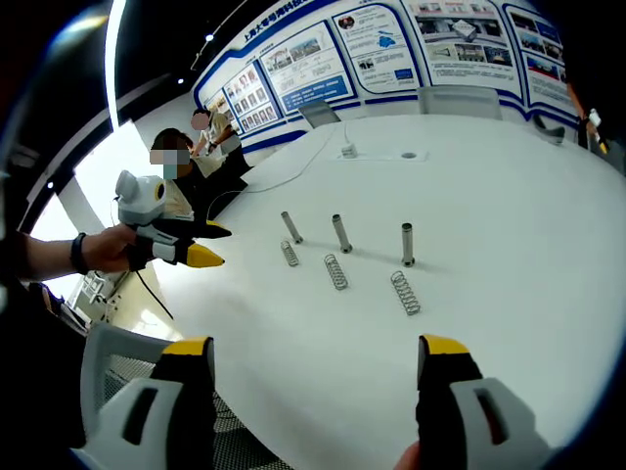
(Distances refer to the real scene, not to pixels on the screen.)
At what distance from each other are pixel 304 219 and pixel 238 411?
1.078ft

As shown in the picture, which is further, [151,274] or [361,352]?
[151,274]

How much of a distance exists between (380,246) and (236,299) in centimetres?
22.5

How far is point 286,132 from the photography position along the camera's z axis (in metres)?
2.772

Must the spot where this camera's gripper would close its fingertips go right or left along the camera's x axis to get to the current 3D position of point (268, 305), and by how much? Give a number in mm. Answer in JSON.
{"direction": "left", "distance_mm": 68}

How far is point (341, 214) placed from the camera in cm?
35.3

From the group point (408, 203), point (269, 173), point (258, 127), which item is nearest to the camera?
point (408, 203)

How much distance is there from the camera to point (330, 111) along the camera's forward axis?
1879mm

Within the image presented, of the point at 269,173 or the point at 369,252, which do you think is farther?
the point at 269,173

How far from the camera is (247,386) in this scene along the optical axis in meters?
0.178

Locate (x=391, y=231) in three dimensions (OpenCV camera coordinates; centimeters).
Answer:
(10.7, -1.6, 28.2)

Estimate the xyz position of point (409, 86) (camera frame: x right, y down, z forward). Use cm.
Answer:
(90.1, -152.1, 142.9)

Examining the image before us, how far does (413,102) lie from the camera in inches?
60.63

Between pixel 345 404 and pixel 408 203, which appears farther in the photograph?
pixel 408 203

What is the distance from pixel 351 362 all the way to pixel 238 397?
13.4cm

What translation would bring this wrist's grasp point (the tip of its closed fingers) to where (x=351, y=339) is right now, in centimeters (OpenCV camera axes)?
(3.1, 3.6, 6.4)

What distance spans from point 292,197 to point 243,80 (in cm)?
322.2

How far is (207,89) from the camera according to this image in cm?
276.4

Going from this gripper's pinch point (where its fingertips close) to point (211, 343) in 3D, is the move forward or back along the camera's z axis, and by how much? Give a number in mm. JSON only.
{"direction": "back", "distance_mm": 29}

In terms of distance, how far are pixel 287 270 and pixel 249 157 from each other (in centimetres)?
397.8

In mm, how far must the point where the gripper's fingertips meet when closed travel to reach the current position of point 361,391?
82

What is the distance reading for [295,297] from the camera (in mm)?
256

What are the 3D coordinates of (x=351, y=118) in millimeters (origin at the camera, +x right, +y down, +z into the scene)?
(408, -1455, 2090)

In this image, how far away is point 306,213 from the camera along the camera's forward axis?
39.5 centimetres

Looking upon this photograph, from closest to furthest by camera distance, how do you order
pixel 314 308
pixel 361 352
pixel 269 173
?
1. pixel 361 352
2. pixel 314 308
3. pixel 269 173

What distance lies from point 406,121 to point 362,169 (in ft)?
1.629

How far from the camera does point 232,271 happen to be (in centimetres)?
34.4
